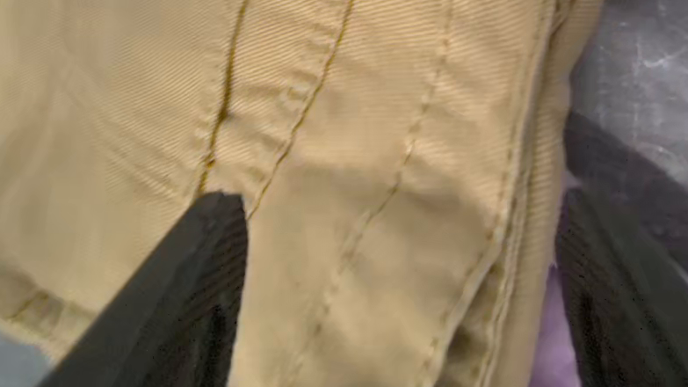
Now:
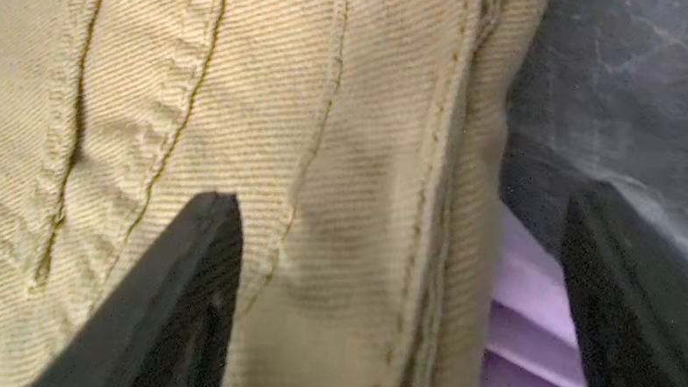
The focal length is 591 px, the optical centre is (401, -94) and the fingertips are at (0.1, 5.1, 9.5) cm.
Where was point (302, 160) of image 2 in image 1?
[415, 114]
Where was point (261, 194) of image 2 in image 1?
[383, 138]
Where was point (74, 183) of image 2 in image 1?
[224, 131]
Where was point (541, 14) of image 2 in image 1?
[598, 16]
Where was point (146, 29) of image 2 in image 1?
[288, 15]
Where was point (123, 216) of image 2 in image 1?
[272, 152]
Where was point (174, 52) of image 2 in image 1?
[311, 33]
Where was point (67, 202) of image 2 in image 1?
[218, 146]
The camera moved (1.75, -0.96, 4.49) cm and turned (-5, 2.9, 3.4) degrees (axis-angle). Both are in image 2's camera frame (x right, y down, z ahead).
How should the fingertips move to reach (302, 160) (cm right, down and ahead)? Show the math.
Same point in image 1: (415, 114)
Lens distortion: small
Without the rotation = (415, 114) rotated by (5, -2.9, -3.4) degrees = (396, 57)
Parallax in y = 57 - 160 = -103 px
Pixels from centre = 57 - (-94) = 151 px
Depth = (focal length * move down - pixels from centre * move ahead) / parallax = (591 * (-0.96) - 151 * 4.49) / (-103) = (-567.36 - 677.99) / (-103) = -1245.35 / (-103) = 12.1 cm
Right of the camera ~ -2.0 cm
Down from the camera ~ 4.8 cm
Offset = (right, down, depth) - fingertips = (-2.0, 4.8, 12.1) - (0.1, 5.1, 9.5) = (-2.1, -0.3, 2.6) cm
Between the fingers? no
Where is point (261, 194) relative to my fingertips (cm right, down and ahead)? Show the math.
Same point in image 1: (383, 138)
Lens distortion: small
Without the rotation = (383, 138) rotated by (5, -2.9, -3.4) degrees = (366, 82)
Parallax in y = 82 - 194 = -112 px
Pixels from centre = 82 - (-94) = 176 px
Depth = (focal length * move down - pixels from centre * move ahead) / parallax = (591 * (-0.96) - 176 * 4.49) / (-112) = (-567.36 - 790.24) / (-112) = -1357.6 / (-112) = 12.1 cm
Right of the camera ~ -2.9 cm
Down from the camera ~ 5.5 cm
Offset = (right, down, depth) - fingertips = (-2.9, 5.5, 12.1) - (0.1, 5.1, 9.5) = (-3.0, 0.4, 2.6) cm
Between the fingers? no
